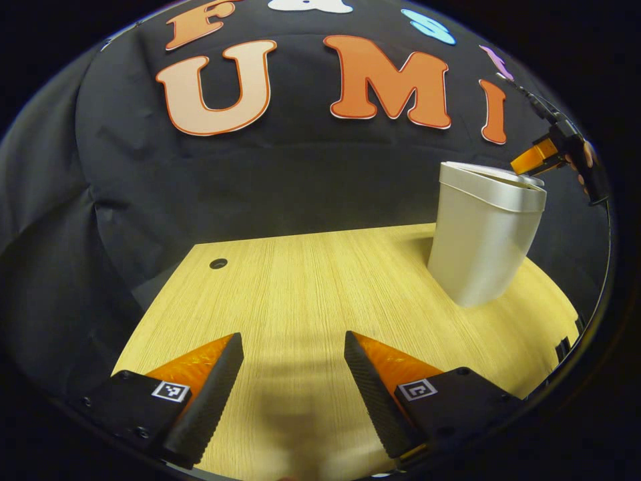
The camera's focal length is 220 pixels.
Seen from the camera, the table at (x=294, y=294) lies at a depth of 37 centimetres.
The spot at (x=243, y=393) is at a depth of 19 centimetres.
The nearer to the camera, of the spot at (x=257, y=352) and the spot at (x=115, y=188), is the spot at (x=257, y=352).
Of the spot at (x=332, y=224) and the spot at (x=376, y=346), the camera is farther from the spot at (x=332, y=224).
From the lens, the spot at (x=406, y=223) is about 61 centimetres away.
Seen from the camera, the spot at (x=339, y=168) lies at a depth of 49 centimetres.
